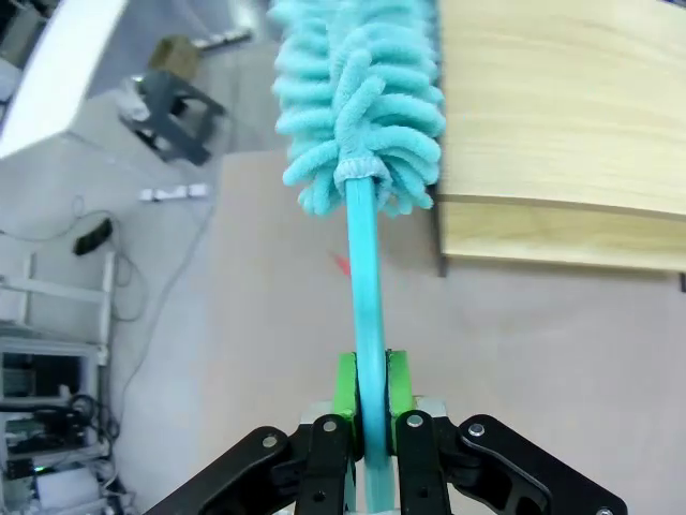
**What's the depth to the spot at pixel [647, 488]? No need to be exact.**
0.40 m.

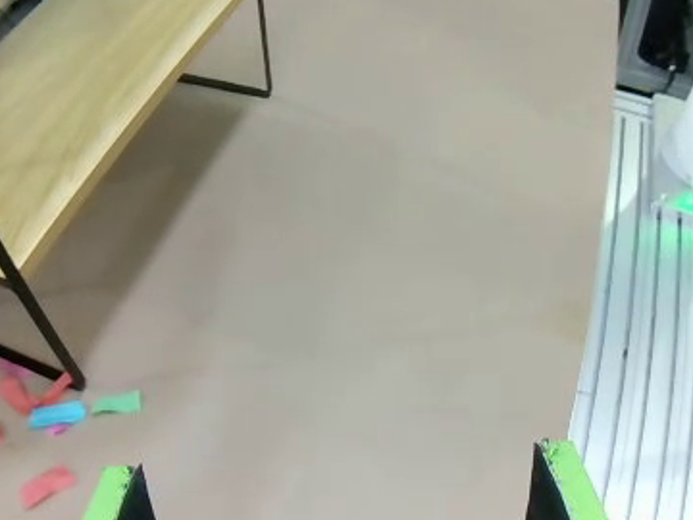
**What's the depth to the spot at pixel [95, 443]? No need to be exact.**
0.53 m.

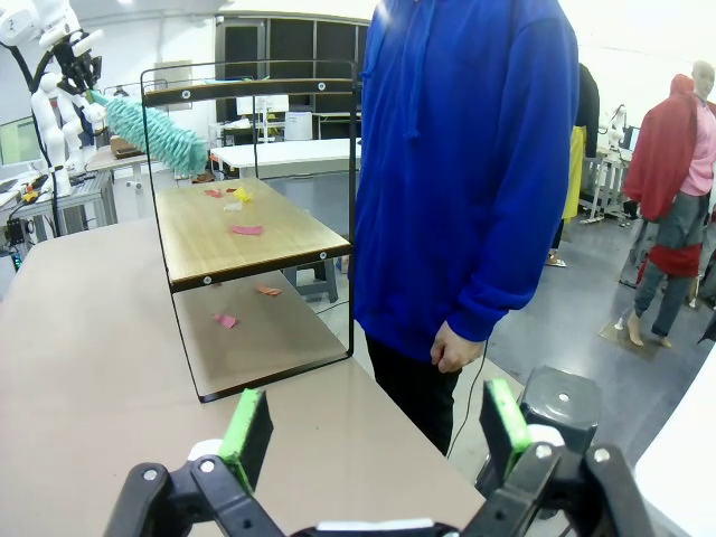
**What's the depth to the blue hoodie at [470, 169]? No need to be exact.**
0.51 m.

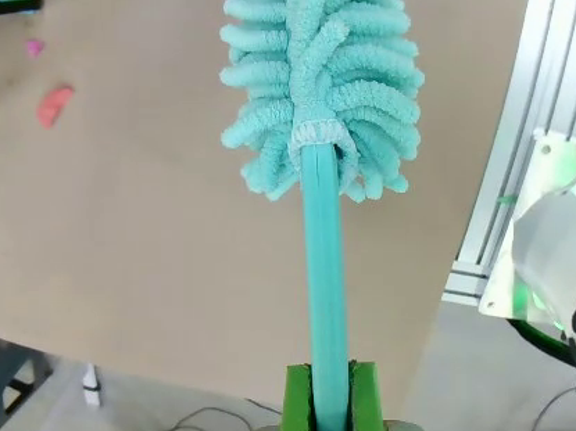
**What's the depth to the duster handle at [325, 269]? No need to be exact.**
0.13 m.

